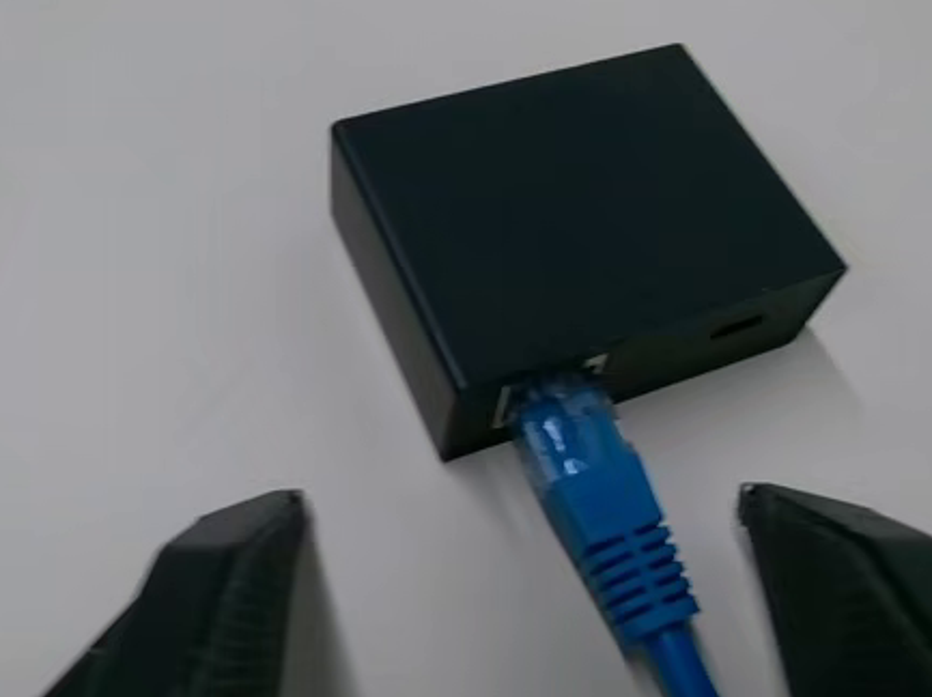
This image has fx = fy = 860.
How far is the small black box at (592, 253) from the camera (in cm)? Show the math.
Physical size ≈ 4.5 cm
Edges: (533, 78), (640, 392)
Apparent size = √((640 - 533)² + (392 - 78)²) = 332 px
Depth = focal length × physical size / apparent size = 860 × 4.5 / 332 = 11.7 cm
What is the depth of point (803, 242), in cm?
10.8
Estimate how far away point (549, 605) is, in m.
0.106
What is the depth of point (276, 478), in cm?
11.2
